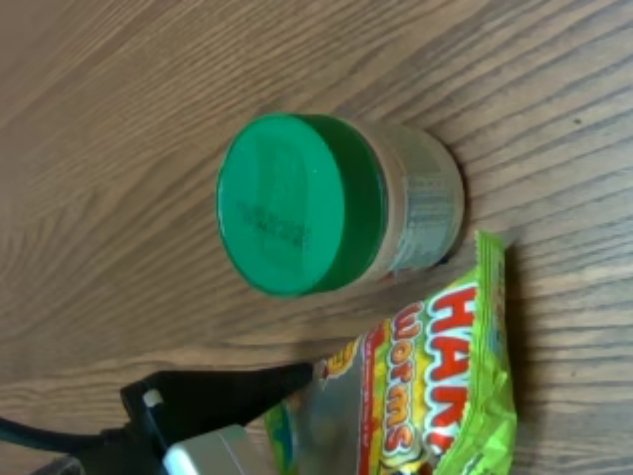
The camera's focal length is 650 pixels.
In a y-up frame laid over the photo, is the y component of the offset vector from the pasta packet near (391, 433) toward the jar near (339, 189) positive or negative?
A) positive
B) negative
A
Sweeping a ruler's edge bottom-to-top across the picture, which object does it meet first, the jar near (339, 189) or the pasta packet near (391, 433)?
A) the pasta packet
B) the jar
A
